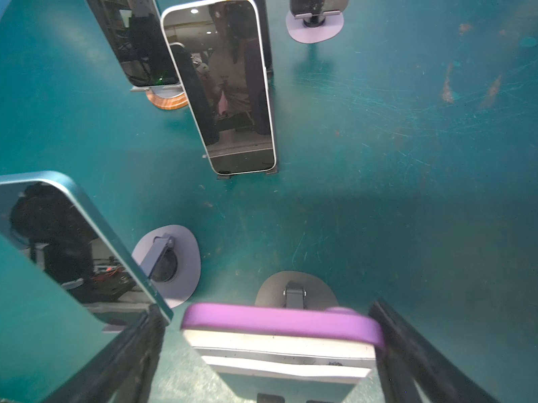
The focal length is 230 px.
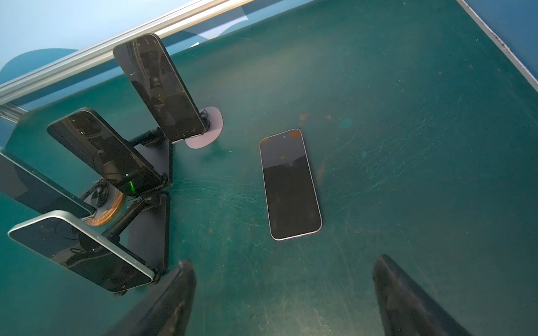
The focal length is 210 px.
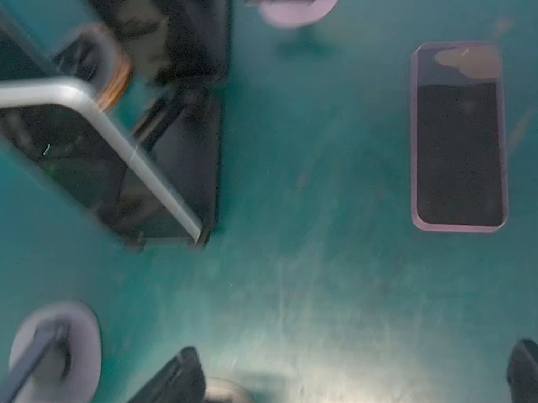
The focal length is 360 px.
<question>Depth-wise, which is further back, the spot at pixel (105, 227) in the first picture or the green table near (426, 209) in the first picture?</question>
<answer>green table near (426, 209) in the first picture</answer>
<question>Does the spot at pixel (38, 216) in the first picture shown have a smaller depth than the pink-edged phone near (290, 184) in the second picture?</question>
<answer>yes</answer>
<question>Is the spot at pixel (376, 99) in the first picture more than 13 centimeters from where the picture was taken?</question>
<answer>yes</answer>
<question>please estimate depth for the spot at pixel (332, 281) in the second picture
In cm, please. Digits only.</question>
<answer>25.4</answer>
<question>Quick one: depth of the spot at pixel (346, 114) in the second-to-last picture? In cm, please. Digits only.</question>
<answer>31.8</answer>
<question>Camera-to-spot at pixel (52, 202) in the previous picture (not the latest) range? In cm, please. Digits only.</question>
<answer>33.8</answer>
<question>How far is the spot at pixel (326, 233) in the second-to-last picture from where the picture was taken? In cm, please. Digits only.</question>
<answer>27.3</answer>
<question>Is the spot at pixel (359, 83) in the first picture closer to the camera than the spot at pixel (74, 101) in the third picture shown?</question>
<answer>no</answer>
